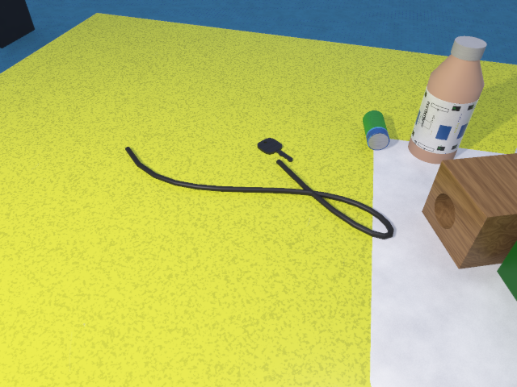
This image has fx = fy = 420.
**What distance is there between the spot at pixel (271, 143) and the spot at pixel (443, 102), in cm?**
Roughly 19 centimetres

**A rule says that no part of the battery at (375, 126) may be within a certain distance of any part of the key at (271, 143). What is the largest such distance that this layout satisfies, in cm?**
Roughly 9 centimetres

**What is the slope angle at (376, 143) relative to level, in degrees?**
Roughly 90°

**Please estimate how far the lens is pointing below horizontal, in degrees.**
Roughly 42°

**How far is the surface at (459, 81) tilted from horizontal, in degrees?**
Roughly 62°

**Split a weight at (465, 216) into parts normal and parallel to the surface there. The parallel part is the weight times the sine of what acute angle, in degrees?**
Roughly 90°

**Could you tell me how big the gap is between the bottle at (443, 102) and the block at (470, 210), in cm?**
Roughly 7 centimetres

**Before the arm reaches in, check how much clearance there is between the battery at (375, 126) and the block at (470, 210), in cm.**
Roughly 10 centimetres

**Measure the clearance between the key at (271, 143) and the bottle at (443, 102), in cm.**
Roughly 14 centimetres

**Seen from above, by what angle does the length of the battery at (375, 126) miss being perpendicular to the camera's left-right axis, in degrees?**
Roughly 3°

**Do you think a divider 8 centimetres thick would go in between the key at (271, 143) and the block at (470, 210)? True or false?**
True

